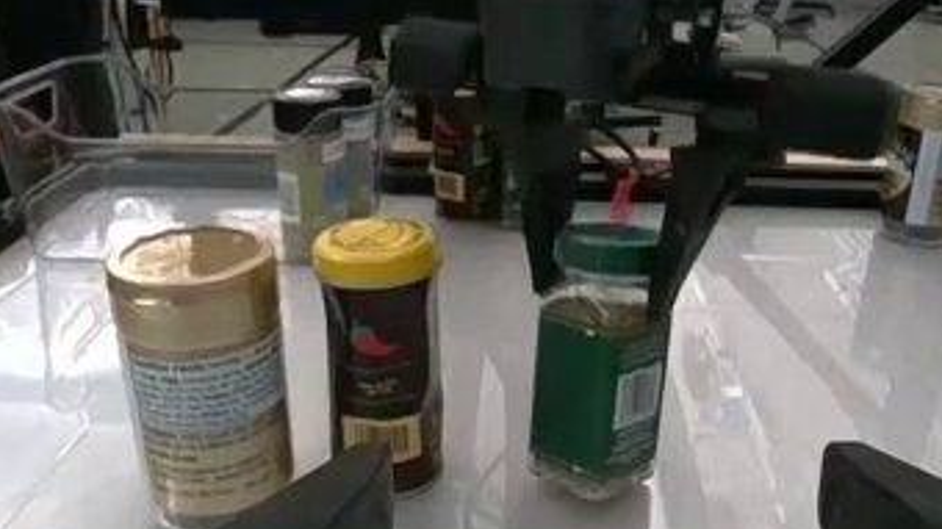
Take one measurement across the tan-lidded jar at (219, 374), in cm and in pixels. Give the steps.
Actual span ≈ 5.4 cm
Endpoints: (132, 391), (285, 362)
Span in the image = √((285 − 132)² + (391 − 362)²) = 156 px
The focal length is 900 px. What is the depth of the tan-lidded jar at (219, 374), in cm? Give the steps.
Depth = focal length × actual span / span in the image = 900 × 5.4 / 156 = 31.2 cm
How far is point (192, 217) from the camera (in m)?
0.672
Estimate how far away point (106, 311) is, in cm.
53.1
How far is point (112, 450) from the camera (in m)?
0.407
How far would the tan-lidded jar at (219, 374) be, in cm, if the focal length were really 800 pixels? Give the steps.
Depth = focal length × actual span / span in the image = 800 × 5.4 / 156 = 27.7 cm
